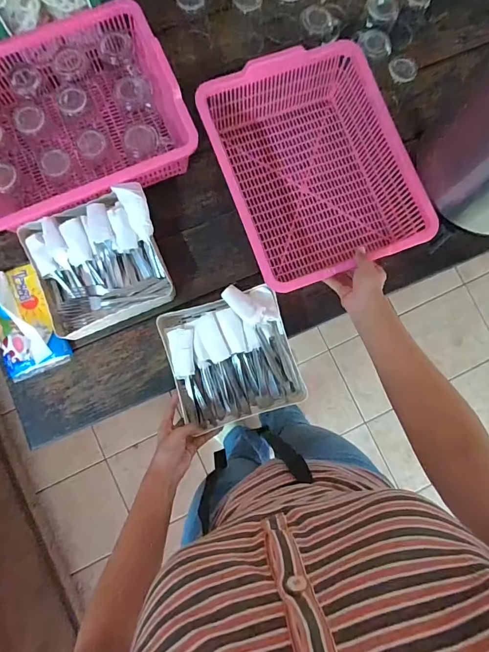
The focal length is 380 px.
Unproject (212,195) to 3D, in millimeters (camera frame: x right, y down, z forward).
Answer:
(-62, -252, 730)

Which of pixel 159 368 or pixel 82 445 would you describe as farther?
pixel 82 445

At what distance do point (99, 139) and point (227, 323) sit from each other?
0.38 metres

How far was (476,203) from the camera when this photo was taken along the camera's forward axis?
0.64 m

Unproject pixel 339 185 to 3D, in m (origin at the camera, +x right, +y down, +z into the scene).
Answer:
(0.186, -0.274, 0.738)

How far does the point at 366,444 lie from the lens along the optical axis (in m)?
1.40

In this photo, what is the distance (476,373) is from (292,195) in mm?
1126

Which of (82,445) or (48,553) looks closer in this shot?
(48,553)

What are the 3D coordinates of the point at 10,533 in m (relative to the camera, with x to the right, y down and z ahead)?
(-0.637, 0.566, 1.027)

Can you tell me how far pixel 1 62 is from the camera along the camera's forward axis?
2.133ft

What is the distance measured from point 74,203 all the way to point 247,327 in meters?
0.37

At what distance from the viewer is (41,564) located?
1077 mm

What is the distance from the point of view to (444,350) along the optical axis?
1.43 m

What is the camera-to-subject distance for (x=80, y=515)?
1.25m

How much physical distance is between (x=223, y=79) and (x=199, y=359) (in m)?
0.48

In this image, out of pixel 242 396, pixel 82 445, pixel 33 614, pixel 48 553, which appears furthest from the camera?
pixel 82 445

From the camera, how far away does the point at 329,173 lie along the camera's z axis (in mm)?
739

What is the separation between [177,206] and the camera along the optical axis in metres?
0.72

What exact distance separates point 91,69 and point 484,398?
156.0 cm

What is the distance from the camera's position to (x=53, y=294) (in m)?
0.67

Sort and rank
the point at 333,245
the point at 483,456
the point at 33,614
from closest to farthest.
the point at 483,456 → the point at 333,245 → the point at 33,614

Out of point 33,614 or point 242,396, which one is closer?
point 242,396

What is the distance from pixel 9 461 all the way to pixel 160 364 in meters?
0.81
